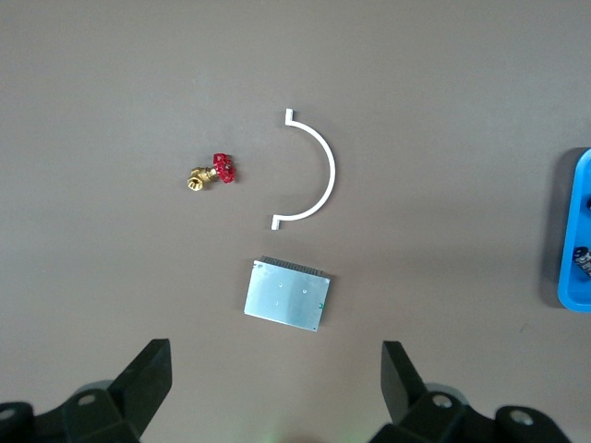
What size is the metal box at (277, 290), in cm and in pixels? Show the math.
Physical size ~ 13.1 cm
Opposite edges: (249, 283), (325, 302)
Size in pixels = sqrt((325 - 249)**2 + (302 - 283)**2) = 78 px
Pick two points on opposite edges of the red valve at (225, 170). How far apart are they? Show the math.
Physical size ~ 4.9 cm
Opposite edges: (218, 153), (230, 181)
Size in pixels = sqrt((230 - 218)**2 + (181 - 153)**2) = 30 px
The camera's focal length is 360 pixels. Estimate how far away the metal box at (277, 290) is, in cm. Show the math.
Distance = focal length * physical size / size in pixels = 360 * 13.1 / 78 = 60.5 cm
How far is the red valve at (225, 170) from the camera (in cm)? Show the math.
Distance = focal length * physical size / size in pixels = 360 * 4.9 / 30 = 58.8 cm
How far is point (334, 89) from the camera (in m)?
0.574
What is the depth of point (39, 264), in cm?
67.5
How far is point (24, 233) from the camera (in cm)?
66.7
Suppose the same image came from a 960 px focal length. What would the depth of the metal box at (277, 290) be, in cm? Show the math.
Distance = focal length * physical size / size in pixels = 960 * 13.1 / 78 = 161.2 cm
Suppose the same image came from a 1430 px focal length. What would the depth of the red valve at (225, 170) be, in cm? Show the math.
Distance = focal length * physical size / size in pixels = 1430 * 4.9 / 30 = 233.6 cm
